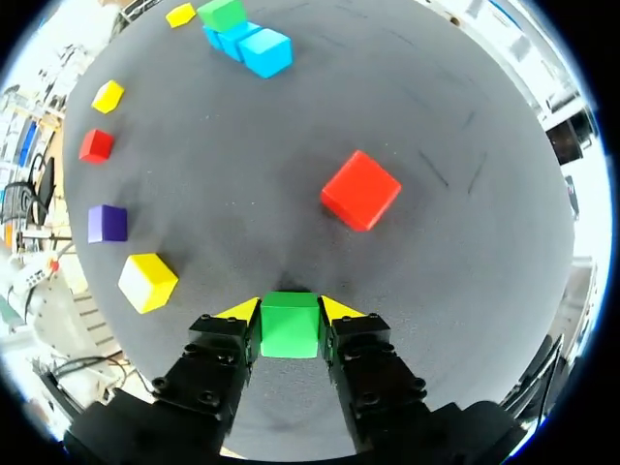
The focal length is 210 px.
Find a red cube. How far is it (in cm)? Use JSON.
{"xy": [362, 189], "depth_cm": 9.5}
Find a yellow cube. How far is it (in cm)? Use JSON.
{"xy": [147, 281], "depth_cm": 10.1}
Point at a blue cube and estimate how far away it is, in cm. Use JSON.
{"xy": [262, 52], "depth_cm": 10.7}
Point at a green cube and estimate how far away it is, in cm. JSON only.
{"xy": [289, 314], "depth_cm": 9.2}
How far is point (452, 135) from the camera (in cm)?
12.2
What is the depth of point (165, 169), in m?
0.14
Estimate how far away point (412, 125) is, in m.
0.12
